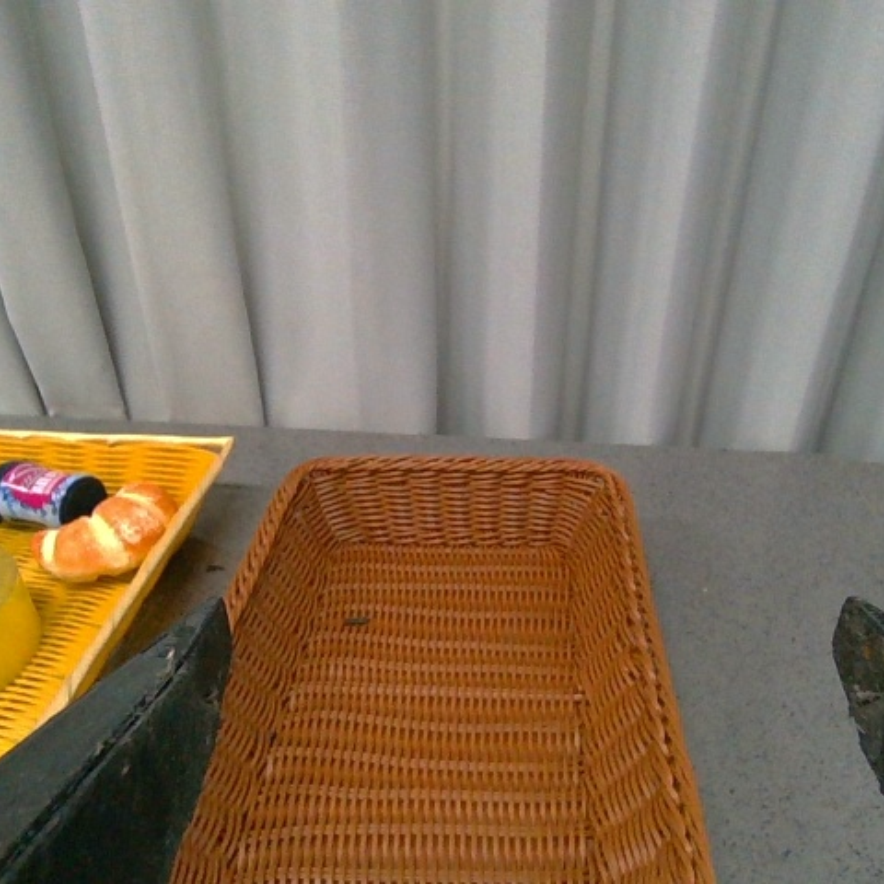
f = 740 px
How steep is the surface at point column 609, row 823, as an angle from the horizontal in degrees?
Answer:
57 deg
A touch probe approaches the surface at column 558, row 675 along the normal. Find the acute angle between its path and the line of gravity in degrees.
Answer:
1 deg
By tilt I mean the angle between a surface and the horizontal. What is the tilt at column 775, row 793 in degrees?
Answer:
0 deg
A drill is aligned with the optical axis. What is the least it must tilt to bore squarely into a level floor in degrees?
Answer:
61 deg
